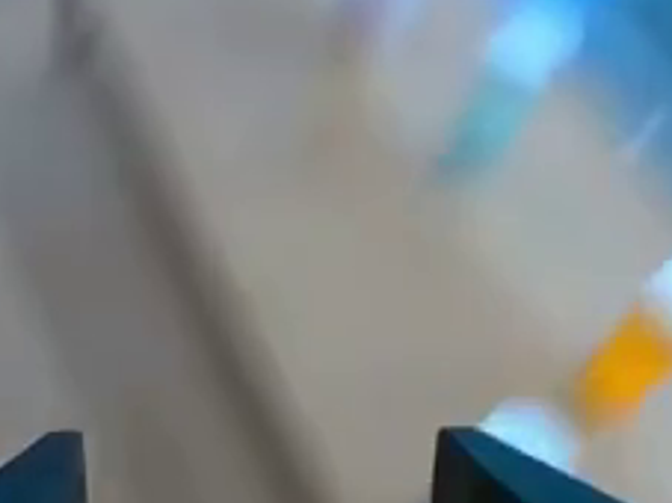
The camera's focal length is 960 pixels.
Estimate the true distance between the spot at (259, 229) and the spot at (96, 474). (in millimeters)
109 millimeters
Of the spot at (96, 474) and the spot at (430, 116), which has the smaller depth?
The spot at (96, 474)
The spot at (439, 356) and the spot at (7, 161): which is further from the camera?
The spot at (7, 161)
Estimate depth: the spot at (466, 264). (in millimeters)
378 millimeters
